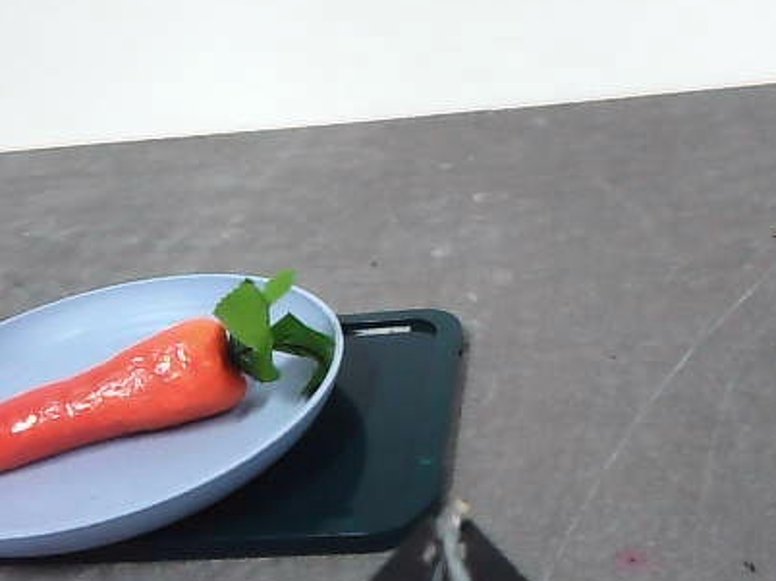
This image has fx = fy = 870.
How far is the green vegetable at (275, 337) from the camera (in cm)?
35.2
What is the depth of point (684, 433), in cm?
33.6
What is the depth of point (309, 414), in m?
0.327
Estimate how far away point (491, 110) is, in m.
0.719
